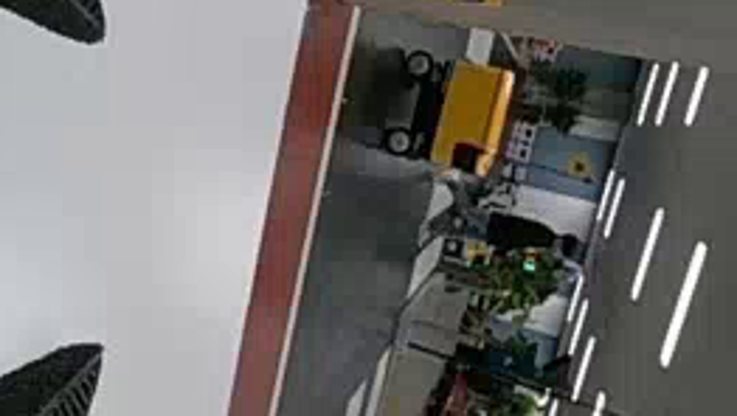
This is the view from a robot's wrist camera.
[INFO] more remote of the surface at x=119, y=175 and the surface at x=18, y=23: surface at x=119, y=175
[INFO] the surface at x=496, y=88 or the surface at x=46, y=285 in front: surface at x=46, y=285
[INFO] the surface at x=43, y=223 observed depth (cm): 34.6
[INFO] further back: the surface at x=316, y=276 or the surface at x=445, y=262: surface at x=445, y=262
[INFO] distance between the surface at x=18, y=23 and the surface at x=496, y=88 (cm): 392.5
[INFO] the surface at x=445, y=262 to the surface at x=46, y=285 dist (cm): 873.5
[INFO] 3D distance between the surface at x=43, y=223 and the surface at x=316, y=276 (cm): 327.3
